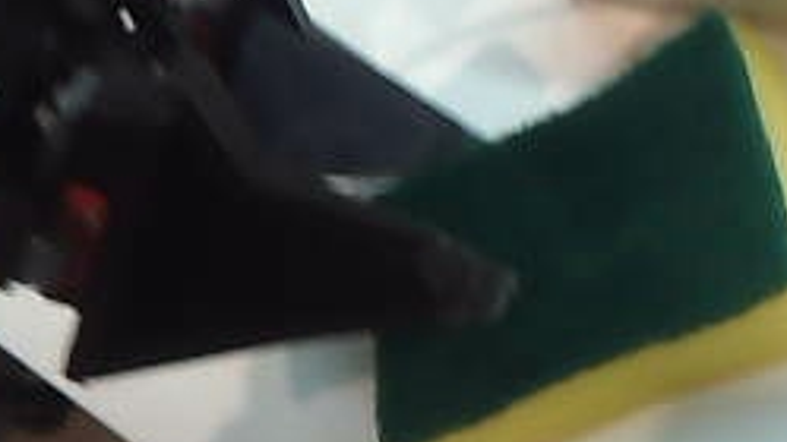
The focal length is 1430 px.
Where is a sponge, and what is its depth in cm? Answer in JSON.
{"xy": [658, 222], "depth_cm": 29.3}
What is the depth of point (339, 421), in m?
0.373
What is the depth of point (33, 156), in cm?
24.8
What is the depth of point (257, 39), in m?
0.348
